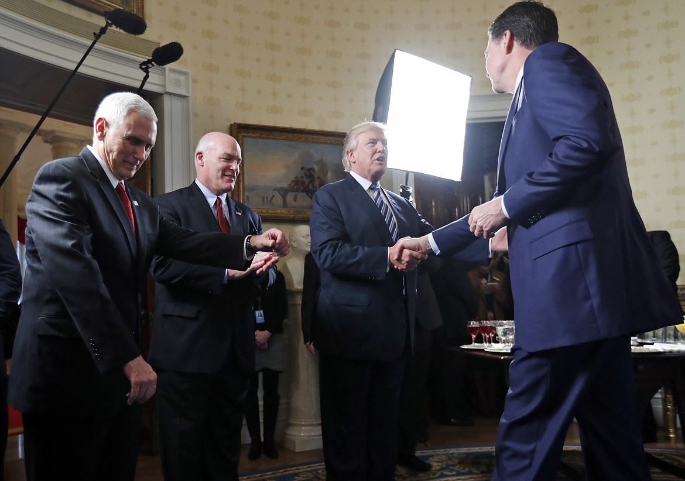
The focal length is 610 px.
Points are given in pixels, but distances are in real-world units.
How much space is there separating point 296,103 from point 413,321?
3.15m

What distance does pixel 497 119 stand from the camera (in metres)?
5.57

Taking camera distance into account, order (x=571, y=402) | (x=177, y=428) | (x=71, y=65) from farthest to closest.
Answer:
(x=71, y=65) > (x=177, y=428) > (x=571, y=402)

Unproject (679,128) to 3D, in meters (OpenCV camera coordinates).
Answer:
(2.92, -0.97, 5.26)

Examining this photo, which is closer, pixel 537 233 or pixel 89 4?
pixel 537 233

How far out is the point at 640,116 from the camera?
5.41 meters

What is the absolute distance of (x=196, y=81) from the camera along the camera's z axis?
15.8 feet

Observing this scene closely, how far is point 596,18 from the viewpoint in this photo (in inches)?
220

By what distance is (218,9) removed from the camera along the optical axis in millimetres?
4984

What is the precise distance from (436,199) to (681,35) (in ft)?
8.51

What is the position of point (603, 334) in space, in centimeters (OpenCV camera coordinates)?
(64, 23, 148)

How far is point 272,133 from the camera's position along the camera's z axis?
505cm

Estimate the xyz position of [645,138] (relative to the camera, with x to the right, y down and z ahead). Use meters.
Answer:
(2.70, -0.90, 5.40)

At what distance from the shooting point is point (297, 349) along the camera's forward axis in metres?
4.53

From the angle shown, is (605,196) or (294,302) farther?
(294,302)

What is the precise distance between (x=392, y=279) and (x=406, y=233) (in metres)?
0.29

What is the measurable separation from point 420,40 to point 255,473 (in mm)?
4050

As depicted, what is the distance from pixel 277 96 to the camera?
5.20m

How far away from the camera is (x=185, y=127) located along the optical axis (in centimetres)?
463

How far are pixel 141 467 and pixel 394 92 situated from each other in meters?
2.83

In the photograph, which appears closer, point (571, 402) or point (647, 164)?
point (571, 402)

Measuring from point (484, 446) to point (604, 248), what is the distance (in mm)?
2998

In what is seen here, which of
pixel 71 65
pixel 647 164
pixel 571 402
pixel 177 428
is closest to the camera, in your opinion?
pixel 571 402
